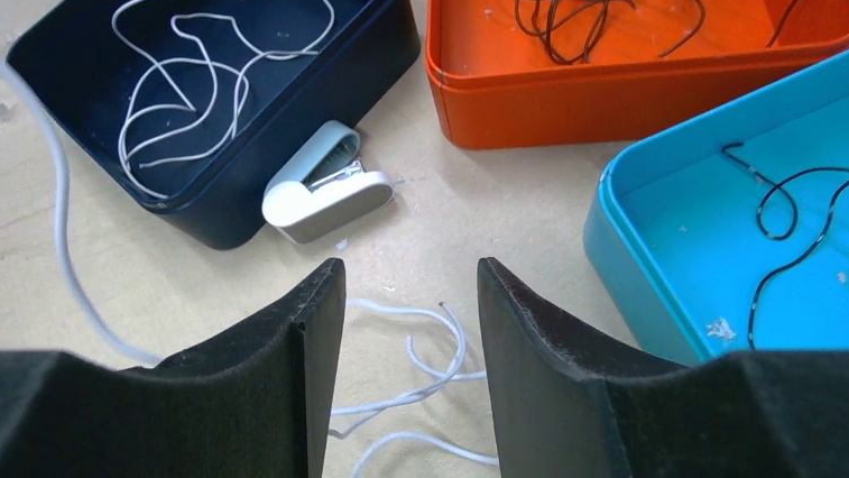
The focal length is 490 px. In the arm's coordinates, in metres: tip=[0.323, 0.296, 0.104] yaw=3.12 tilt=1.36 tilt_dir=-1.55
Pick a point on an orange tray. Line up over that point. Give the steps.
Orange tray: at (516, 101)
Where the gripper would land: (450, 334)
Gap right in the picture ~ 0.041 m
Gap up in the picture ~ 0.097 m
Picture right, in the arm's axes = (cos(yaw), sin(yaw)) = (cos(3.12), sin(3.12)) = (-1.000, 0.022)
Picture up, in the arm's axes = (-sin(yaw), cos(yaw)) = (-0.022, -1.000)
Move = gap right * picture right + gap up * picture up = 0.041 * (-1.000, 0.022) + 0.097 * (-0.022, -1.000) = (-0.043, -0.096) m
Goal = tip + move = (0.323, 0.296) + (-0.043, -0.096) = (0.280, 0.200) m
Length of the move = sqrt((-0.043)**2 + (-0.096)**2) = 0.105 m
Lined up before the move (within 0.02 m)? 0.105 >= 0.02, so no
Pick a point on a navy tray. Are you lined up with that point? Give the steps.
Navy tray: at (80, 69)
Where the gripper would land: (450, 334)
Gap right in the picture ~ -0.238 m
Gap up in the picture ~ 0.180 m
Picture right, in the arm's axes = (cos(yaw), sin(yaw)) = (cos(3.12), sin(3.12)) = (-1.000, 0.022)
Picture up, in the arm's axes = (-sin(yaw), cos(yaw)) = (-0.022, -1.000)
Move = gap right * picture right + gap up * picture up = -0.238 * (-1.000, 0.022) + 0.180 * (-0.022, -1.000) = (0.234, -0.185) m
Goal = tip + move = (0.323, 0.296) + (0.234, -0.185) = (0.557, 0.111) m
Length of the move = sqrt(0.234**2 + (-0.185)**2) = 0.298 m
Lined up (within 0.02 m)? 0.298 >= 0.02, so no
